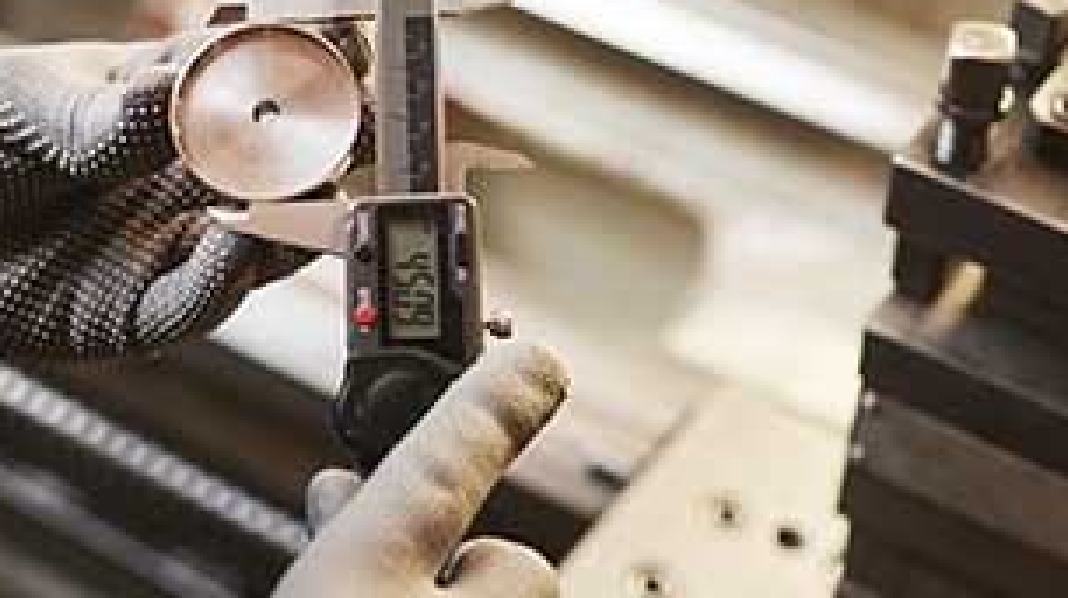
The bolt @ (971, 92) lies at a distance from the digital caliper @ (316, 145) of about 19.5cm.
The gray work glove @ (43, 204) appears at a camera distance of 114.3cm.
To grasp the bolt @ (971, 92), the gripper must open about 1.9cm.
